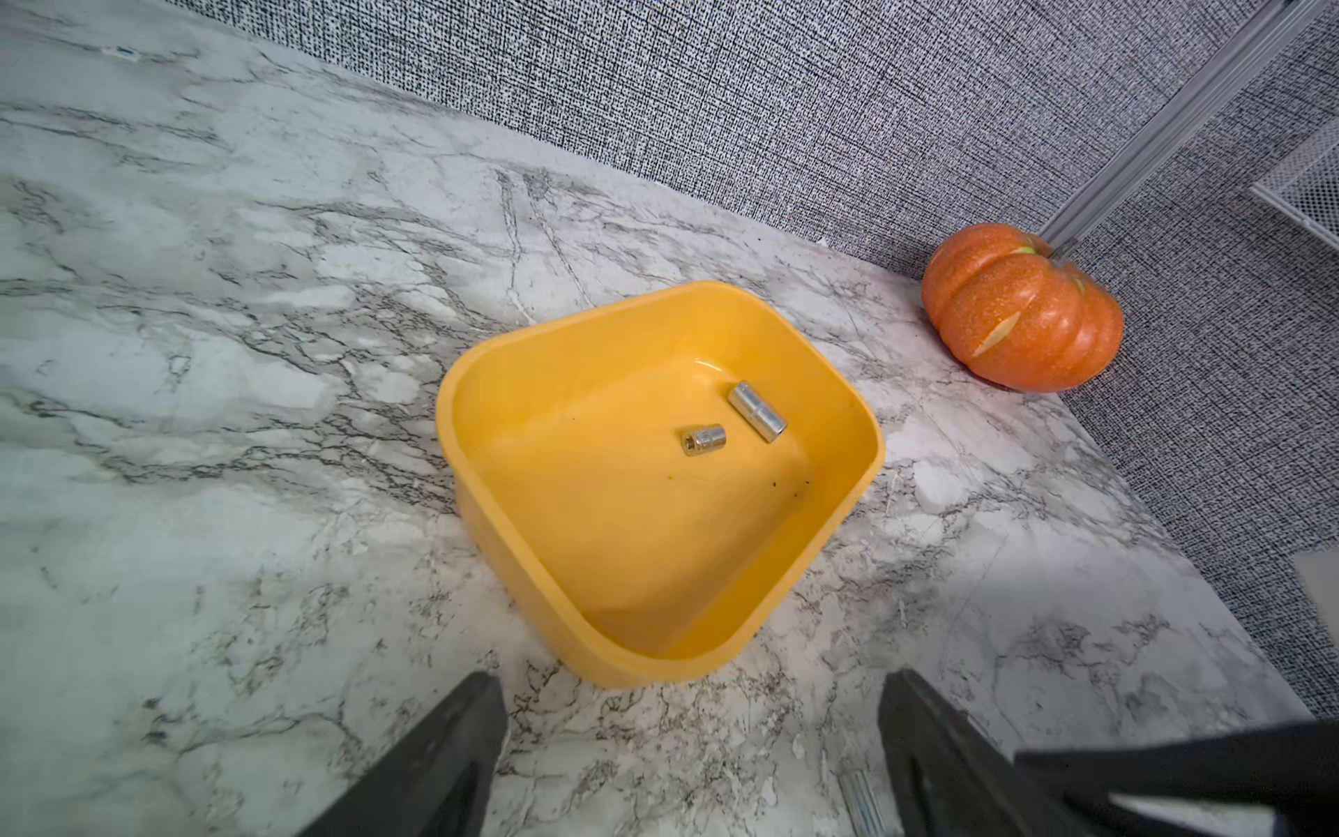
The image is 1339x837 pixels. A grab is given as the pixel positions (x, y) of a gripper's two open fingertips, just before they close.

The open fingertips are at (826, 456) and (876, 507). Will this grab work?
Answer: No

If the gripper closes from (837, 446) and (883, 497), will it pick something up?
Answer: No

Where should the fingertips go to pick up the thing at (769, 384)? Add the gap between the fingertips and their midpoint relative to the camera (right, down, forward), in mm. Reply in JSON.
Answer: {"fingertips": [[762, 513], [820, 600]], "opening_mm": 48, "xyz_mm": [54, 62, 239]}

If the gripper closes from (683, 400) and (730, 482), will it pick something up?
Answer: Yes

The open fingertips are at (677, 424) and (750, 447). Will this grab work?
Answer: No

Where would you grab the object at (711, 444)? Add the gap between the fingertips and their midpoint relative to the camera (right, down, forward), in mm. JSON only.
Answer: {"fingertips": [[682, 409], [727, 475]], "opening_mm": 51, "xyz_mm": [14, 10, 303]}

